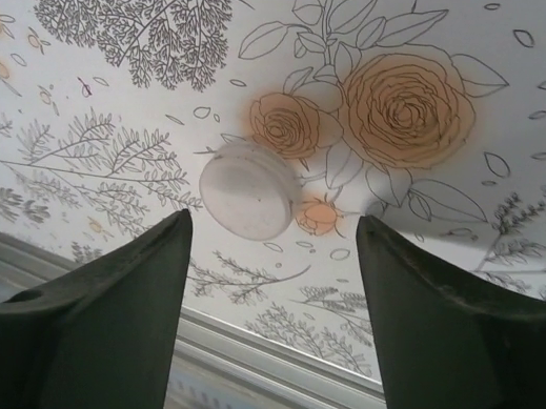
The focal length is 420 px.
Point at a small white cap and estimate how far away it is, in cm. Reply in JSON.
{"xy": [249, 187], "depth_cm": 15.2}
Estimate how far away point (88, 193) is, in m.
0.224
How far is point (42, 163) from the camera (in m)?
0.227
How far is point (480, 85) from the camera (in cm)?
11.0
